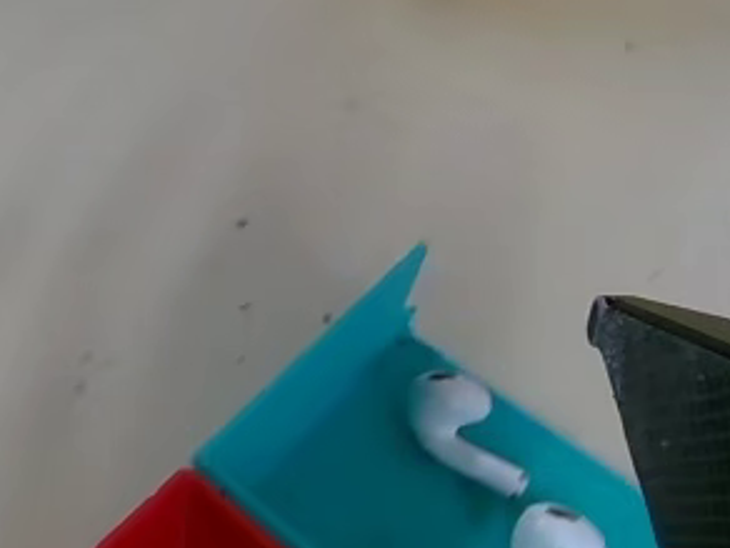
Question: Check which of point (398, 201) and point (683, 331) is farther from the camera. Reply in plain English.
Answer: Point (398, 201) is the more distant one.

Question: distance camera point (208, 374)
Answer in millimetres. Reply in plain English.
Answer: Maybe 225 mm.

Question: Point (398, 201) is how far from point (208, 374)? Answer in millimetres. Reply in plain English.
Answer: Roughly 77 mm in a straight line.

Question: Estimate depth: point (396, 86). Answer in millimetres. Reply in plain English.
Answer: I'd estimate 301 mm.

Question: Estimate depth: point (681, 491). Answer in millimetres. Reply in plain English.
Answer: I'd say 92 mm.

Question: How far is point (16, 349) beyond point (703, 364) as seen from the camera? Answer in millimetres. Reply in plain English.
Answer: That's about 131 mm.

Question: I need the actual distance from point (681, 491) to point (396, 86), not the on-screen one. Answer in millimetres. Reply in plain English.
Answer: 224 mm

